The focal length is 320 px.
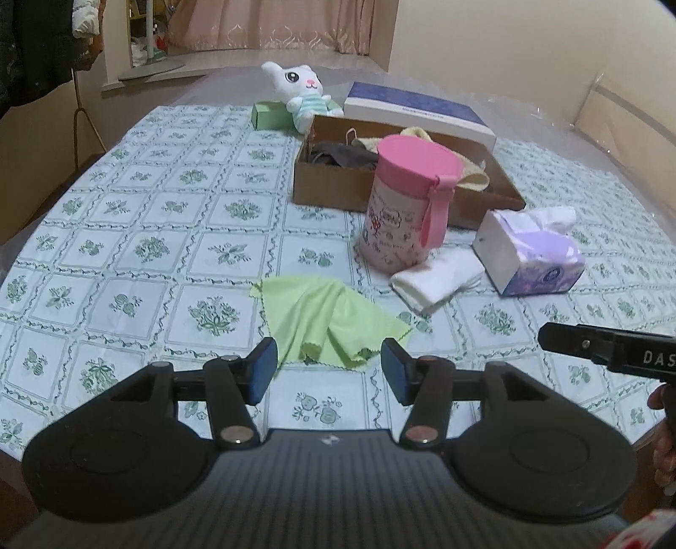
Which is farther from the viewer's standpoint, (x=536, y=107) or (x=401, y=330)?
(x=536, y=107)

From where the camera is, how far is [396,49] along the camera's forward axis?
117.7cm

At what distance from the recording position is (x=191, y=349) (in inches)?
10.25

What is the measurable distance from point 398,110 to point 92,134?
162.8 cm

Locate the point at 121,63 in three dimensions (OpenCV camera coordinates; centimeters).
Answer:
(-116.5, -114.1, 118.1)

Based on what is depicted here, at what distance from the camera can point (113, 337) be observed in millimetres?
251

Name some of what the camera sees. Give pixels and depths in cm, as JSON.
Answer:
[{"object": "green cloth", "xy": [327, 318], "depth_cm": 28.7}, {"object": "white bunny toy", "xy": [300, 91], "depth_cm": 54.9}]

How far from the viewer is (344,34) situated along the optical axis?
5.409ft

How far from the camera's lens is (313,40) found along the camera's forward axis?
67.68 inches

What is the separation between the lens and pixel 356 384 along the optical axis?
0.26 meters

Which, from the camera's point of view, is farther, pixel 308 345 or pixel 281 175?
pixel 281 175

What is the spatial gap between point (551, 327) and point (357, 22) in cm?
212.9

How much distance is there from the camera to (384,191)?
30.3cm

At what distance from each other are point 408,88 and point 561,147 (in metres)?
0.62

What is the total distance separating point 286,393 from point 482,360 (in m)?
0.19

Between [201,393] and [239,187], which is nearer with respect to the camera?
[201,393]

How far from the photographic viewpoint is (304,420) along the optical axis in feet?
0.76

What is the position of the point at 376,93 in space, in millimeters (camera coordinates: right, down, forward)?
(117, -442, 708)
